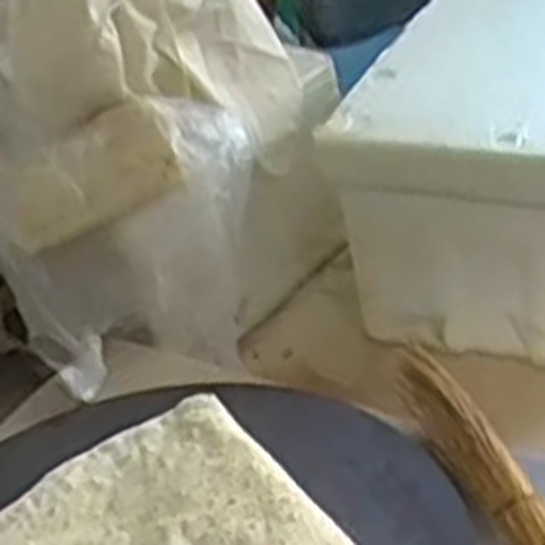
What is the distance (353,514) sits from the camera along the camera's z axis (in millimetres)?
894

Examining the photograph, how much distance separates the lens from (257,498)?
0.916 metres

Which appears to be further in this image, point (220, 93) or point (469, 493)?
point (220, 93)

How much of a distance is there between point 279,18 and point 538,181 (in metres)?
1.075

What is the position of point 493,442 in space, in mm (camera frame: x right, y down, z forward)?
(185, 142, 941)

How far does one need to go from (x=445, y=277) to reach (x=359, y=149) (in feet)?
0.627

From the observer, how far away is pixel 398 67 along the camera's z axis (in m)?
1.427

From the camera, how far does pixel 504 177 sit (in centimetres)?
119.5

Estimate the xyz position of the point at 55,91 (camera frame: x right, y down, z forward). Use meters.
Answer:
(-0.232, -0.194, 1.326)

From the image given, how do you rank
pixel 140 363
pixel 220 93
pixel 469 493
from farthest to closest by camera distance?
pixel 220 93
pixel 140 363
pixel 469 493

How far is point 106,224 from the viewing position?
1.251 metres

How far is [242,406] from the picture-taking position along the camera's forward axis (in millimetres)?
1045

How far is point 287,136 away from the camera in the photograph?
57.69 inches

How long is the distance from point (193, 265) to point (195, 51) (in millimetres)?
266

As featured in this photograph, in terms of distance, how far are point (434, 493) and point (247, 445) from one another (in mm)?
172

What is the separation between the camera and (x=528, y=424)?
1.284m

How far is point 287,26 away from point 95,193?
3.219 ft

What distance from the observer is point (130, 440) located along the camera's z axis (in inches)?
40.71

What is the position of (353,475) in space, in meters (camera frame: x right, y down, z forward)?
(0.067, 0.168, 0.936)

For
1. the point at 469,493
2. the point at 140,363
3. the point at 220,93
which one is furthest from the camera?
the point at 220,93

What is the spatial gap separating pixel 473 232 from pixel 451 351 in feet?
0.586
